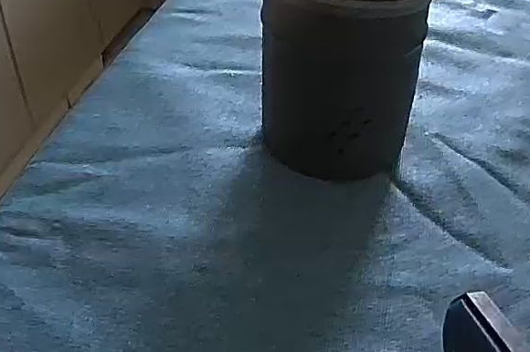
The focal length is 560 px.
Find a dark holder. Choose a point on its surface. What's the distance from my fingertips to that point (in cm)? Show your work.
Where the fingertips would meet: at (207, 280), depth ≈ 13.1 cm
Dark holder: at (343, 48), depth ≈ 22.2 cm
Ahead = object depth - fingertip depth = 22.2 - 13.1 = 9.1 cm
Right of the fingertips ≈ 5.5 cm
Down from the fingertips ≈ -6.9 cm
Total distance = sqrt(ahead^2 + right^2 + down^2) = sqrt(9.1^2 + 5.5^2 + (-6.9)^2) = 12.7 cm
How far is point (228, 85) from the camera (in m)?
0.329
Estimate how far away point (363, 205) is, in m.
0.255
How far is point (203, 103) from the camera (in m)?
0.316
